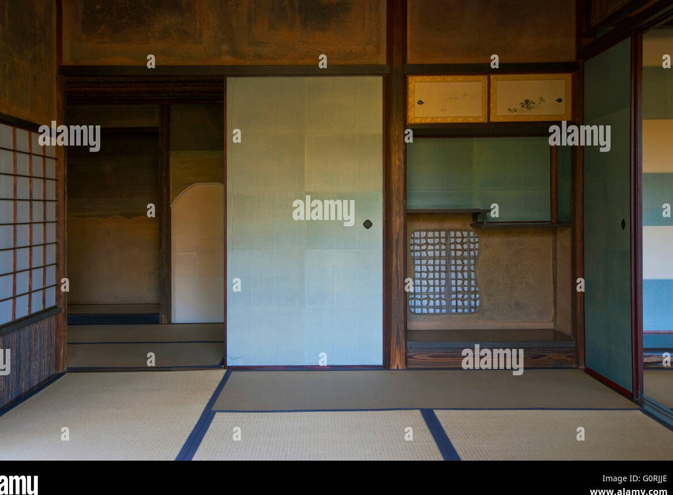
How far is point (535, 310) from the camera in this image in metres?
4.79

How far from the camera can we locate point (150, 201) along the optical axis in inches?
245

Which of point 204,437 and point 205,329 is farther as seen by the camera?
point 205,329

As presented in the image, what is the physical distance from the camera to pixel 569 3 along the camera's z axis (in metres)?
4.12

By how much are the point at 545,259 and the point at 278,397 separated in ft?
8.79

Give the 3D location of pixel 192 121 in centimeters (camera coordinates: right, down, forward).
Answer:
(-160, -140, 590)

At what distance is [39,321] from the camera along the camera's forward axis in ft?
12.4

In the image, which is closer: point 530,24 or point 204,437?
point 204,437

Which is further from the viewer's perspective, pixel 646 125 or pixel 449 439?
pixel 646 125

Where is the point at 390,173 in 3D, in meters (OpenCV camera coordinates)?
(0.42, -0.58, 4.19)

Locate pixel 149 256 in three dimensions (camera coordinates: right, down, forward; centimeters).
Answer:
(-220, 10, 626)

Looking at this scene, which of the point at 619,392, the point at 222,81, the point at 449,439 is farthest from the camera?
the point at 222,81

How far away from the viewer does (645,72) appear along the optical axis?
446 centimetres

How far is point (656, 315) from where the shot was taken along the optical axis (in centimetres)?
451

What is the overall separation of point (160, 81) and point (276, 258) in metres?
1.82

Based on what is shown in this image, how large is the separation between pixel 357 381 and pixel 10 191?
266 centimetres

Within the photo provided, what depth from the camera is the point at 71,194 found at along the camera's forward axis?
20.6 feet

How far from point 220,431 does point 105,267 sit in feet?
13.1

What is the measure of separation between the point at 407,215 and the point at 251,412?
2285 mm

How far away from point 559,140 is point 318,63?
201 centimetres

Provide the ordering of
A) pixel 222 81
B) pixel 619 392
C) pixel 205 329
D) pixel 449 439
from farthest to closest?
pixel 205 329
pixel 222 81
pixel 619 392
pixel 449 439

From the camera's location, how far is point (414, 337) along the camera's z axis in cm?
448

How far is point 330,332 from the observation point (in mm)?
4204
